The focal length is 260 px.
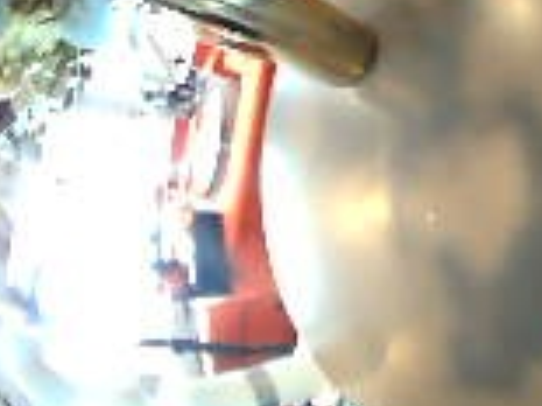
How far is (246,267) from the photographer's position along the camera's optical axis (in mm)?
1192

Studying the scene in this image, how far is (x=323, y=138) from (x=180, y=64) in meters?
5.64

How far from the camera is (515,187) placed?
0.493 feet

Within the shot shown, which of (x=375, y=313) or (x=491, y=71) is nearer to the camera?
(x=491, y=71)

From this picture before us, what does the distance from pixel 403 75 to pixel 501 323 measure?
0.28 meters

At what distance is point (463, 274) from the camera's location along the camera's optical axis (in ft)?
0.64

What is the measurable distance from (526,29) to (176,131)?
3904 millimetres

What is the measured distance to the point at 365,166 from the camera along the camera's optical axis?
1.012 feet

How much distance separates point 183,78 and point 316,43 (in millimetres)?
5659

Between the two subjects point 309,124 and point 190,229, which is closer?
point 309,124

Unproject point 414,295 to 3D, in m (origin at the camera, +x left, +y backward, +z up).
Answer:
(-0.142, -0.245, -0.104)

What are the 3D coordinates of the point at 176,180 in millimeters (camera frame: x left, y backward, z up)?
(1678, -4759, 355)

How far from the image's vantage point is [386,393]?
275 mm

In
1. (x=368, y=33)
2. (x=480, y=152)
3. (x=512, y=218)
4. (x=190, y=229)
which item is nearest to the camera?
(x=512, y=218)

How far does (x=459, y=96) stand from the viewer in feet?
0.63

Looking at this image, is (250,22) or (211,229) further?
(211,229)

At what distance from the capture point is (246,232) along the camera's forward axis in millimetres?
1105

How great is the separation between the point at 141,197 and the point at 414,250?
583.4 centimetres

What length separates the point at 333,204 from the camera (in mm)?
363

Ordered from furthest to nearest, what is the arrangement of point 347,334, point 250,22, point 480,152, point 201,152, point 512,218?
1. point 201,152
2. point 347,334
3. point 250,22
4. point 480,152
5. point 512,218

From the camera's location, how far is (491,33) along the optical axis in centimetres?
15.1

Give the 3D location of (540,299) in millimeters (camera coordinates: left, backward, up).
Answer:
(-198, -131, -91)

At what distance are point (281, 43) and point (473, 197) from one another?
25.9cm
